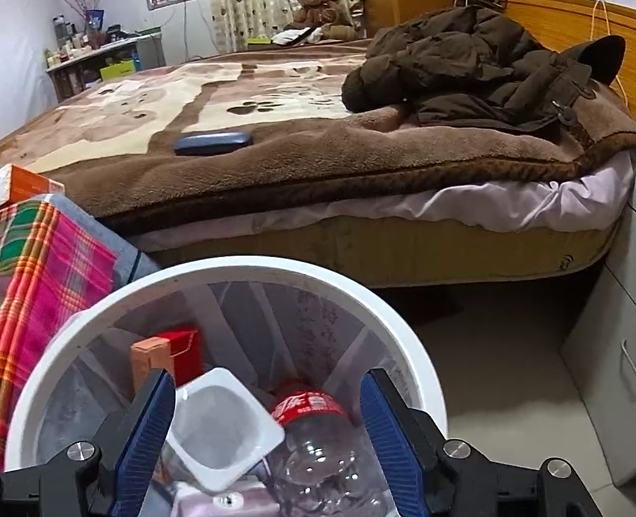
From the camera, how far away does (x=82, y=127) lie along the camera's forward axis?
872 mm

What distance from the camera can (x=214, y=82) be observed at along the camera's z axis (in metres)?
1.128

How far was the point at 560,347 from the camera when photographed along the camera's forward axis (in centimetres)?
75.9

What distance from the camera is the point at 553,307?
2.848 feet

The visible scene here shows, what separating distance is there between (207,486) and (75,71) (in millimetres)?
2692

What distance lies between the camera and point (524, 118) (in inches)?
22.97

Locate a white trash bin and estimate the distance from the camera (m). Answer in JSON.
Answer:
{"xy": [211, 270], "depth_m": 0.254}

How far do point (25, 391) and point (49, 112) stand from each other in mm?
1406

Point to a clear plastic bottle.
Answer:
(321, 464)

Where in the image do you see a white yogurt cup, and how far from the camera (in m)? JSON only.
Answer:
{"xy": [224, 427], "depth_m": 0.191}

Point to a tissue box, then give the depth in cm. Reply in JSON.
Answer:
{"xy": [10, 188], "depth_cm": 39.3}

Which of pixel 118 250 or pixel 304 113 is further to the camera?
pixel 304 113

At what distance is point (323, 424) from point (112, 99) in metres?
1.351

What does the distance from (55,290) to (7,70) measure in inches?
85.03

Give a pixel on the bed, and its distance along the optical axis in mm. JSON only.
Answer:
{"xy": [333, 154], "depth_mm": 520}

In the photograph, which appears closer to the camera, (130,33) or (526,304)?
(526,304)

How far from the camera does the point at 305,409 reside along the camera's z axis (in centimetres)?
22.2

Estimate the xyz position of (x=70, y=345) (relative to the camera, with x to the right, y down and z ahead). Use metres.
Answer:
(-0.160, 0.055, 0.201)

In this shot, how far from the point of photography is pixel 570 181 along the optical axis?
0.525 metres

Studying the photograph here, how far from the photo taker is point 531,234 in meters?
0.556

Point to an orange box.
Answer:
(147,360)

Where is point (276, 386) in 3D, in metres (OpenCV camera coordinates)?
(-0.035, 0.110, 0.312)

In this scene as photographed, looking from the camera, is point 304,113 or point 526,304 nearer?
point 304,113
